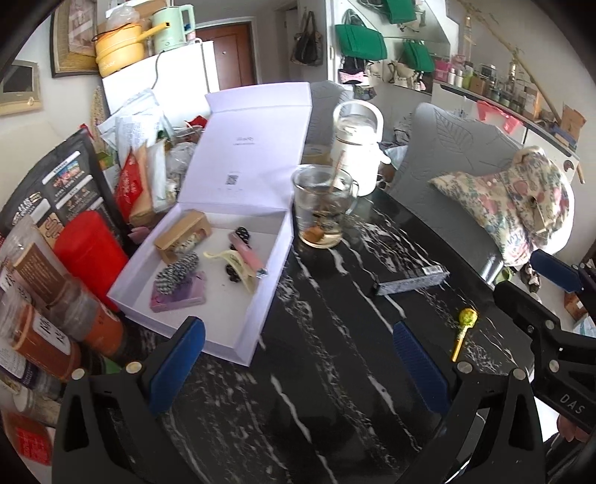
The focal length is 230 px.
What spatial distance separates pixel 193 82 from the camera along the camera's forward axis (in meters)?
0.71

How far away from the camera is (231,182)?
36.9cm

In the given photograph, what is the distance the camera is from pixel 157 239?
1.085 ft

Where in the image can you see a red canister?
(89,253)

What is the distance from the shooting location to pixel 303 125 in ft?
1.20

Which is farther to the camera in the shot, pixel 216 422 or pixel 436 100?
pixel 436 100

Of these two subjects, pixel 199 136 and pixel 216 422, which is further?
pixel 199 136

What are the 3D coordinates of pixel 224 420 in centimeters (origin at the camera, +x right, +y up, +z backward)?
(-8.1, -18.8, -19.4)

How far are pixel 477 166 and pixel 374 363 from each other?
1.691ft

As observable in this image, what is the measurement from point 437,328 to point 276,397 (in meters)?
0.23

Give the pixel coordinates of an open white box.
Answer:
(238, 335)

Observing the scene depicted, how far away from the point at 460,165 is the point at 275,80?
3210 millimetres

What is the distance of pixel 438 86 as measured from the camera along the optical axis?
108.7 cm

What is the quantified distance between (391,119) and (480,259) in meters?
2.03

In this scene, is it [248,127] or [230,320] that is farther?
[248,127]

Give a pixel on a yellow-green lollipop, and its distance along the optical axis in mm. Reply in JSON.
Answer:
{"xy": [465, 324], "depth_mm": 236}

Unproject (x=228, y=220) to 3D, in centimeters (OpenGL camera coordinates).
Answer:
(-12.0, 5.5, -38.8)

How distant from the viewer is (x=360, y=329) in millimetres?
269

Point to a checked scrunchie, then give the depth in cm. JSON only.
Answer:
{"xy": [177, 271], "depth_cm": 29.2}

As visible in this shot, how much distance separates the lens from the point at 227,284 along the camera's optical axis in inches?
12.66

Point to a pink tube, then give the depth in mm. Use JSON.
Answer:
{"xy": [247, 253], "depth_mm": 286}

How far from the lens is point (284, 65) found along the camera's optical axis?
2276mm

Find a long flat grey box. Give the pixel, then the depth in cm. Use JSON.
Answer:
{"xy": [409, 280], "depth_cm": 28.4}
